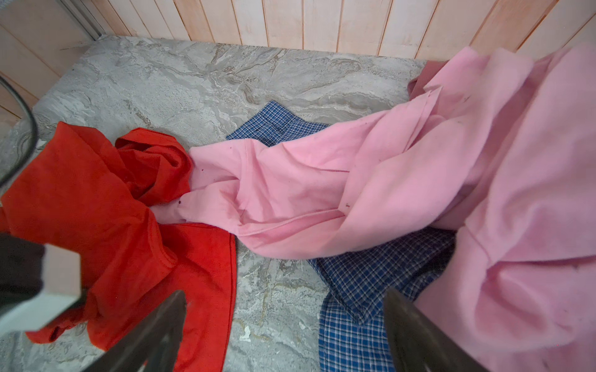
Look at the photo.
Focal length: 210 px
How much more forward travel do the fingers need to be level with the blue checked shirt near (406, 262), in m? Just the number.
0.059

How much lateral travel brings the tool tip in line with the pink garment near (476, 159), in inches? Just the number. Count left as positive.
-4.7

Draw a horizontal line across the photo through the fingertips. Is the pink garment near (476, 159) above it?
yes

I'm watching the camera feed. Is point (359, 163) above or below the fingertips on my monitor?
above

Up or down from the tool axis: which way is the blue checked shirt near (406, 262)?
down

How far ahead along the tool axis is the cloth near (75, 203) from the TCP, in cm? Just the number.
10.4

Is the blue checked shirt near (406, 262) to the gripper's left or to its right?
right

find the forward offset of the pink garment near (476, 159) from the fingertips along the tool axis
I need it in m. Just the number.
0.057

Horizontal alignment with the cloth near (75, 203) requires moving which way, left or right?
left

